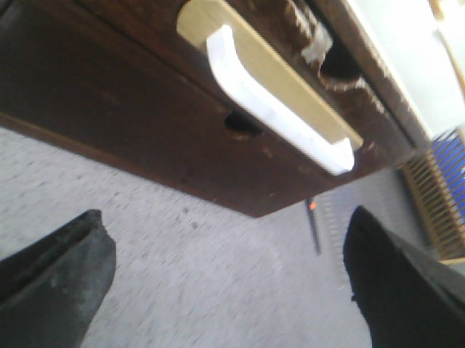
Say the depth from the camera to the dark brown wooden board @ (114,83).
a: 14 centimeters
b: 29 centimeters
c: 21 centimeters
c: 21 centimeters

